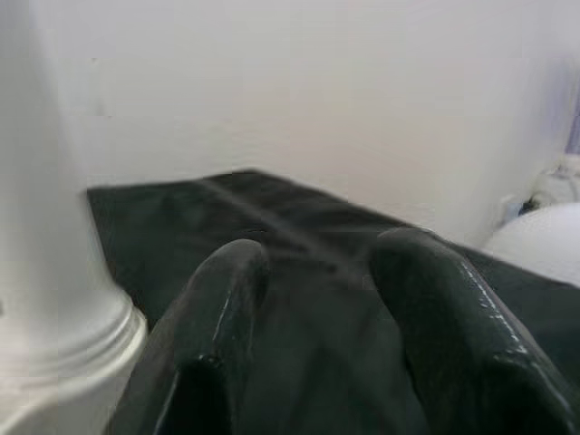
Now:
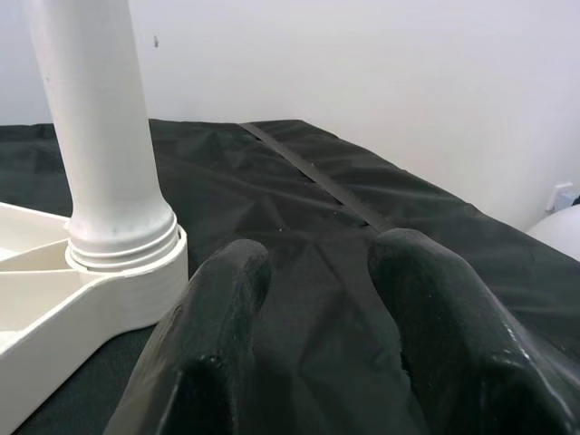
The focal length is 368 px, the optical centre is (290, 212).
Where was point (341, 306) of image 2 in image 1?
[322, 367]
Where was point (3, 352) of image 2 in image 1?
out of view
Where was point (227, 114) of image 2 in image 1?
[180, 173]
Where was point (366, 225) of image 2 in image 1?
[334, 270]
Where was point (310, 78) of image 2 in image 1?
[258, 127]
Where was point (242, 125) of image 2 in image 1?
[196, 182]
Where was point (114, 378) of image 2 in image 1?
out of view
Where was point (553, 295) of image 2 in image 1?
[531, 314]
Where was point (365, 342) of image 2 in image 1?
[355, 405]
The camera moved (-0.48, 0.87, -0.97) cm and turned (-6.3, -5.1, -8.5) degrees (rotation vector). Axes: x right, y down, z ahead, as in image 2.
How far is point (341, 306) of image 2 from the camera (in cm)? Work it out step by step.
In image 1: (322, 367)
Lens distortion: small
Corrected for the turn = (322, 367) rotated by (6.3, 5.1, 8.5) degrees = (334, 328)
Parallax in y = 328 - 306 = 22 px
Pixels from centre = 328 - 212 = 116 px
Depth = (focal length * move down - pixels from centre * move ahead) / parallax = (368 * 0.87 - 116 * (-0.97)) / 22 = (320.16 - (-112.52)) / 22 = 432.68 / 22 = 19.7 cm
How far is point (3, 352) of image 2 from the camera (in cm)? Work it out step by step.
In image 1: out of view, so can't triangulate
Depth by eye ≈ 11.9 cm
